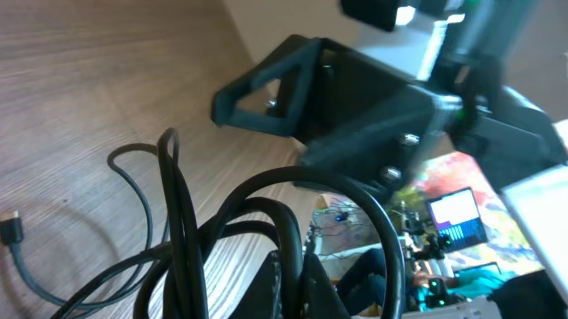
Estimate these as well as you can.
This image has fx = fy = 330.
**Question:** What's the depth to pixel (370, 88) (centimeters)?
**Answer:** Around 17.9 cm

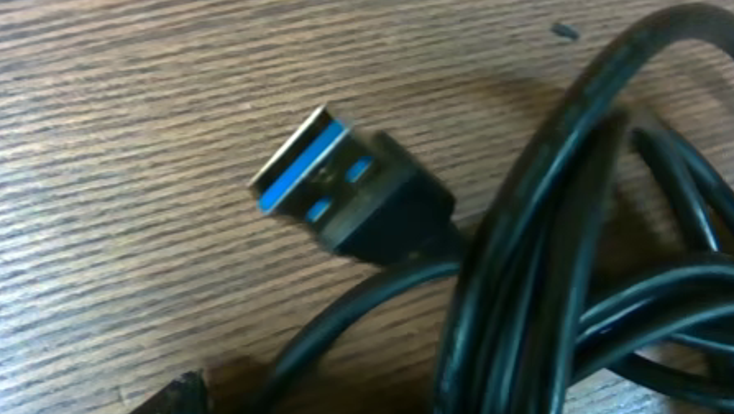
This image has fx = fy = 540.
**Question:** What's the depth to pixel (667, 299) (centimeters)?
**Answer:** Around 9.8 cm

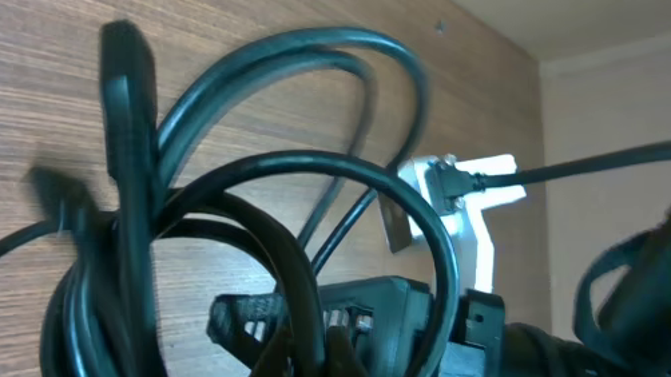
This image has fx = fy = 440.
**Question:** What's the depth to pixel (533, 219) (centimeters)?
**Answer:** Around 75.3 cm

